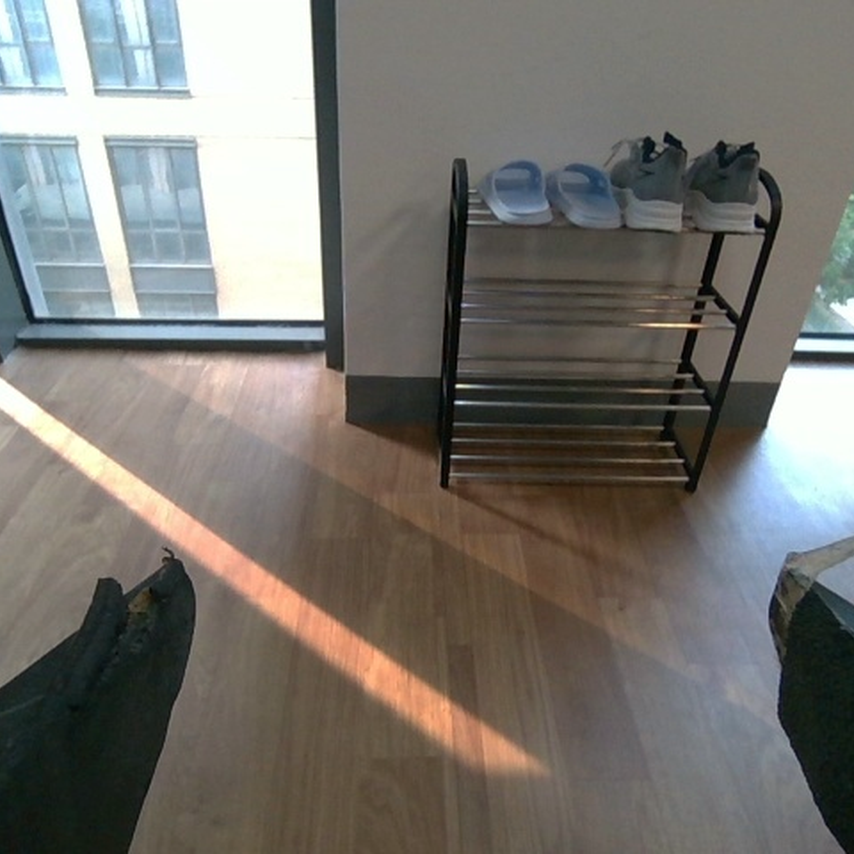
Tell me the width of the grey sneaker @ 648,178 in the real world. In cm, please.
10.2cm

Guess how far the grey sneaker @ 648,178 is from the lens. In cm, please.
Depth: 103.0cm.

